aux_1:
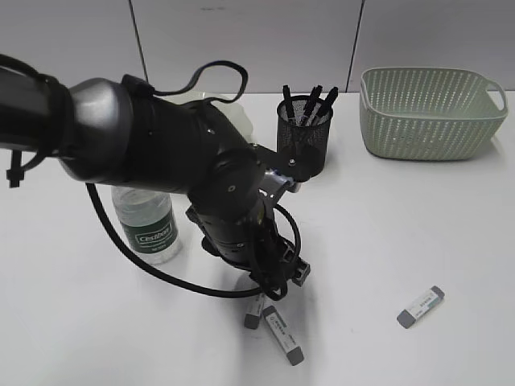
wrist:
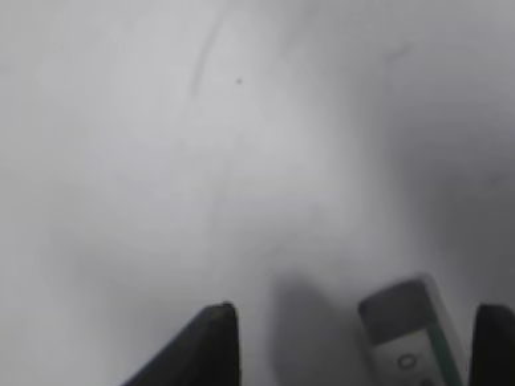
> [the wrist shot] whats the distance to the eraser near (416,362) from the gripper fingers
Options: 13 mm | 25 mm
25 mm
